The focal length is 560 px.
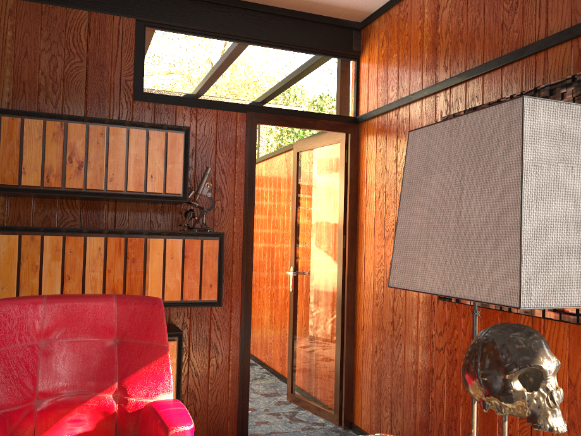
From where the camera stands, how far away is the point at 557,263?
2.36ft

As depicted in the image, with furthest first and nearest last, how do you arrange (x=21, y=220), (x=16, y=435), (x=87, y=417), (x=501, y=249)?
(x=21, y=220), (x=87, y=417), (x=16, y=435), (x=501, y=249)

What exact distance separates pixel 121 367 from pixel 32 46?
1.87m

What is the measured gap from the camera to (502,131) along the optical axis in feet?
2.49

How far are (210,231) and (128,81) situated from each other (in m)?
0.95

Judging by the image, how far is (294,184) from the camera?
416 cm

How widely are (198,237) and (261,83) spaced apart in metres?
1.08

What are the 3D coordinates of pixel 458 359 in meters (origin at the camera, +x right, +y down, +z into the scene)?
(0.77, 0.65, 2.58)

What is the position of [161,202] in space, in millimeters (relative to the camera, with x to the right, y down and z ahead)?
(-681, -83, 2967)

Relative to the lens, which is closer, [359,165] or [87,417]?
[87,417]

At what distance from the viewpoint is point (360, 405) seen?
11.2ft

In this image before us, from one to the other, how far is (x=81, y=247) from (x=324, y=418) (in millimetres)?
1978

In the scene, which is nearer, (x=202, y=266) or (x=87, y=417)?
(x=87, y=417)

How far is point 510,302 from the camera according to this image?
71 cm

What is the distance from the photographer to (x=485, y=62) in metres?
2.48

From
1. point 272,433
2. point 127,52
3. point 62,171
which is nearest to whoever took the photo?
point 62,171

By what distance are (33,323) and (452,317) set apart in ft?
5.86

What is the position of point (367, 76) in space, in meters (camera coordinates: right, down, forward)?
(0.48, -0.89, 3.51)

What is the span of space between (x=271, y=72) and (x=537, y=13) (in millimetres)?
1632

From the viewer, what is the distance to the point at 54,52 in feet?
9.72

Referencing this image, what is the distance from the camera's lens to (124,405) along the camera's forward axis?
191cm

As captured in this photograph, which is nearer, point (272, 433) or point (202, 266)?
point (202, 266)

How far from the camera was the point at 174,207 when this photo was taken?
316 centimetres
